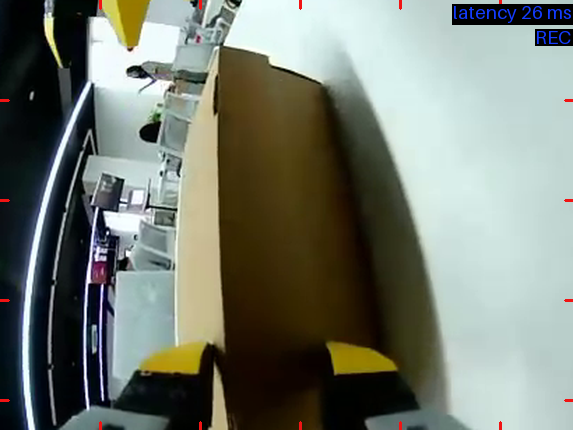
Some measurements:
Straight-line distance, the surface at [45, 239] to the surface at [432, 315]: 569 centimeters.
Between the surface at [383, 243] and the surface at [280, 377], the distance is 10 centimeters.
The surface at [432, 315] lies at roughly 13 centimeters from the camera.
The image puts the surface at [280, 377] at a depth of 11 centimeters.
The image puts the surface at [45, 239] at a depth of 387 centimeters.
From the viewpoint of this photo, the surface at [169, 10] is 392 centimeters away.
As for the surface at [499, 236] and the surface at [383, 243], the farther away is the surface at [383, 243].
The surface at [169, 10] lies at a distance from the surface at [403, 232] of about 557 centimeters.
